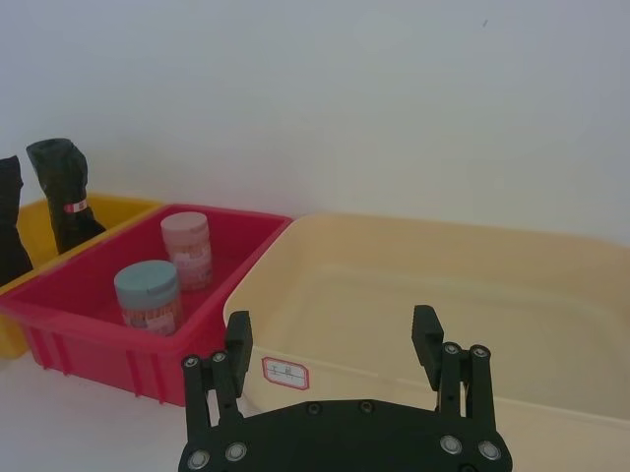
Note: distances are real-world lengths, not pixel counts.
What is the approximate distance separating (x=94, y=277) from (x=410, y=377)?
0.324m

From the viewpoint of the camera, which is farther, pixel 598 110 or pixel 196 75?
pixel 196 75

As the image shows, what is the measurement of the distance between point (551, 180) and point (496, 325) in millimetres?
159

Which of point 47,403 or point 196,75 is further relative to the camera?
point 196,75

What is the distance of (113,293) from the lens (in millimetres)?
419

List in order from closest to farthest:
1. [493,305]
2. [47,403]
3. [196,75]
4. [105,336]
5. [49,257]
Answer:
[105,336], [47,403], [493,305], [196,75], [49,257]

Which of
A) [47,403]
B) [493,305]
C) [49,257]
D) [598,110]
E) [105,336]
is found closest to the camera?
[105,336]

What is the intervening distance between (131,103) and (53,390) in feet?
1.109

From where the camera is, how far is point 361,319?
1.322 ft

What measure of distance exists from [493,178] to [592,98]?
0.355ft

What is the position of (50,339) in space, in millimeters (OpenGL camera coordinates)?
(-212, -83, -306)

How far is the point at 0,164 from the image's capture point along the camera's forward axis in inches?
13.19

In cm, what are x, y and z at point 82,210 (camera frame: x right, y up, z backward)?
(-27.5, 3.0, -45.1)

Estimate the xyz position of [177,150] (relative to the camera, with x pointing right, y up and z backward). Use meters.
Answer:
(-0.177, 0.109, -0.492)

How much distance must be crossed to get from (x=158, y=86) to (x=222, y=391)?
1.421 feet

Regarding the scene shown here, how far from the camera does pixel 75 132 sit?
1.705 ft

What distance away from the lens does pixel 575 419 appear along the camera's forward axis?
0.194 meters

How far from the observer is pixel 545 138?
0.376m

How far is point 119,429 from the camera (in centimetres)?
28.8

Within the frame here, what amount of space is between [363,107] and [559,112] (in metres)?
0.188

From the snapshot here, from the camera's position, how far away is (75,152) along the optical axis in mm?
426

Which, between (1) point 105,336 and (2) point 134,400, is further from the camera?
(2) point 134,400

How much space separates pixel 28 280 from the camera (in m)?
0.336
